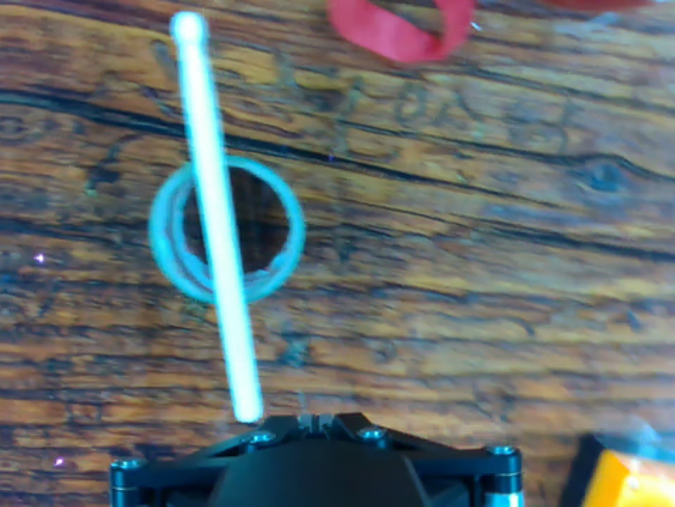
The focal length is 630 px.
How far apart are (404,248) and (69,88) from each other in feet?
0.768

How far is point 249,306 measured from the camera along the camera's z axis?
422 mm

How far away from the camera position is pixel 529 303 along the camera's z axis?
433 mm

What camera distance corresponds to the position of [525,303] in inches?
17.05

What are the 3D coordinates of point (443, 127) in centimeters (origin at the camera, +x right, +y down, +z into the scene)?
(6.8, -8.1, 41.0)

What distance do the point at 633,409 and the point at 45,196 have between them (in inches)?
16.58

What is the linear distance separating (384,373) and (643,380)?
0.180 meters

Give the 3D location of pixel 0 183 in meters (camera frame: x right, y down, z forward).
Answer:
(-0.212, -0.044, 0.398)

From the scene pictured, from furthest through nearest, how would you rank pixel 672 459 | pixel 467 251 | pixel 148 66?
pixel 672 459 → pixel 467 251 → pixel 148 66

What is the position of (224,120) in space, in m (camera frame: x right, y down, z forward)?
(-0.071, -0.084, 0.401)

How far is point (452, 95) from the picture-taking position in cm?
40.7

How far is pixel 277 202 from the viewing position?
412mm

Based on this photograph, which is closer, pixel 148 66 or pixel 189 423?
pixel 148 66

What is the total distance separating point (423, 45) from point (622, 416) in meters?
0.288

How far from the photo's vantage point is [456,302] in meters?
0.430

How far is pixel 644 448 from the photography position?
1.495 feet

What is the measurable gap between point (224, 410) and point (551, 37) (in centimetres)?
32.3

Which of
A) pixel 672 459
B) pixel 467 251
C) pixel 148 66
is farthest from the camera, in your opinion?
pixel 672 459

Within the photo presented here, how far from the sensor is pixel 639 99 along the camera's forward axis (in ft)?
1.362

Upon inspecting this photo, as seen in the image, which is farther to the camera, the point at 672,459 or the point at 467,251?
the point at 672,459

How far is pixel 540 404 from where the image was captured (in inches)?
17.56

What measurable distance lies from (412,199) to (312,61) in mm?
108

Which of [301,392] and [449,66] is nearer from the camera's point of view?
[449,66]
